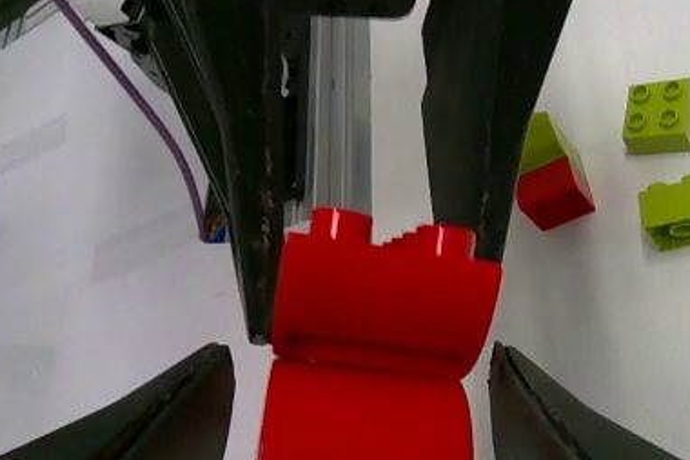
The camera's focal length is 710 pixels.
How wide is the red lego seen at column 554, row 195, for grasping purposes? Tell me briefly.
0.04m, roughly.
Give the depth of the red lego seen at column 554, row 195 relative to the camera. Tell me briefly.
0.36m, roughly.
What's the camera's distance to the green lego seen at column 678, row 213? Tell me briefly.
Roughly 0.32m from the viewpoint.
